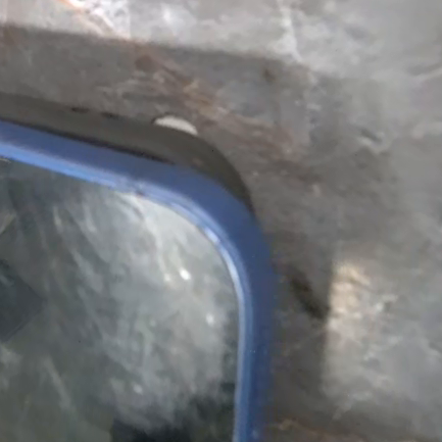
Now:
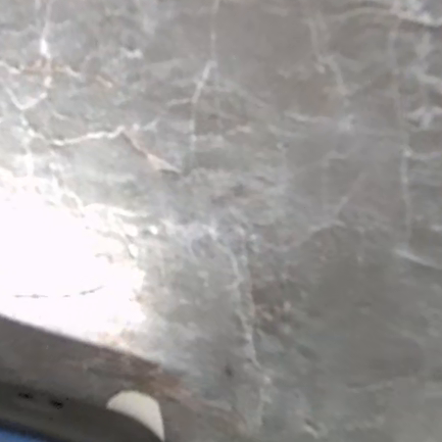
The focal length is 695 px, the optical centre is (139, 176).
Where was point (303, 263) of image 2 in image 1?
out of view
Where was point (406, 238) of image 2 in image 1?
out of view
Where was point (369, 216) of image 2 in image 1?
out of view
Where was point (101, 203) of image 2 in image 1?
out of view
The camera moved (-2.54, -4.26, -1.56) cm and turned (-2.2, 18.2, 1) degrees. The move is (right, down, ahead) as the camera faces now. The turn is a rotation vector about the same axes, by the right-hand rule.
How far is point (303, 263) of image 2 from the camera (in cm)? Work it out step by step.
In image 1: out of view, so can't triangulate
Estimated depth ≈ 9.5 cm
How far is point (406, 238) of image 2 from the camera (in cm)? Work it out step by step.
In image 1: out of view, so can't triangulate
Estimated depth ≈ 9.1 cm
